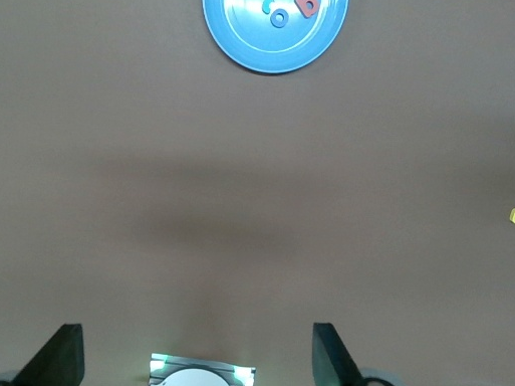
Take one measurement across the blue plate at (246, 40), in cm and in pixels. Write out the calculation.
Physical size ≈ 19.7 cm
Edges: (202, 6), (347, 6)
Apparent size = 347 - 202 = 145 px
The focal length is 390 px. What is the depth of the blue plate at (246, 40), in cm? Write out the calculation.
Depth = focal length · physical size / apparent size = 390 · 19.7 / 145 = 53.0 cm
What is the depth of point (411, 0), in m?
0.542
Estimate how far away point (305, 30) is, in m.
0.547
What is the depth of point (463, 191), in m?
0.618
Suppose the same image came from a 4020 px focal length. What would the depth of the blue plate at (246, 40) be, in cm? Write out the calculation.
Depth = focal length · physical size / apparent size = 4020 · 19.7 / 145 = 546.2 cm
